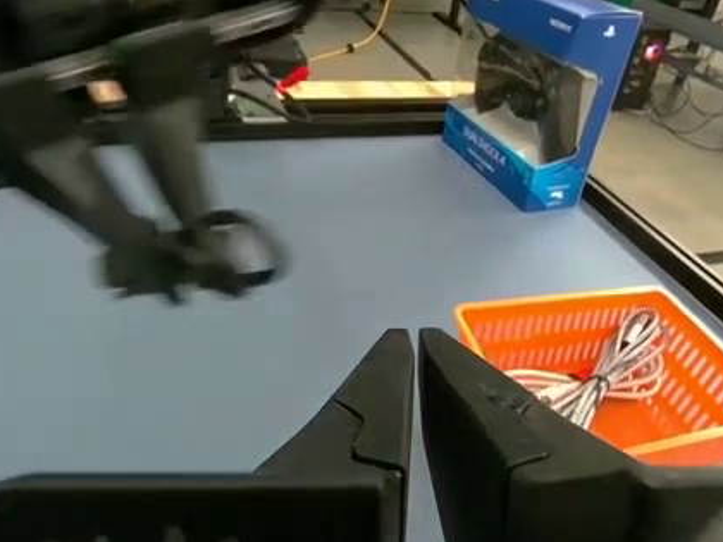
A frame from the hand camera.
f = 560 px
the spot at pixel (713, 217) z distance from camera: 230.8 cm
the spot at pixel (407, 21)/the spot at pixel (81, 221) farther from lens: The spot at pixel (407, 21)
farther item, the spot at pixel (567, 74) vs the spot at pixel (358, 19): The spot at pixel (358, 19)
the spot at pixel (59, 222) range from camera: 45.3 cm
sensor-to-spot at pixel (293, 248) distance: 45.7 cm
distance the spot at pixel (358, 19) to the spot at pixel (81, 221): 419.0 cm
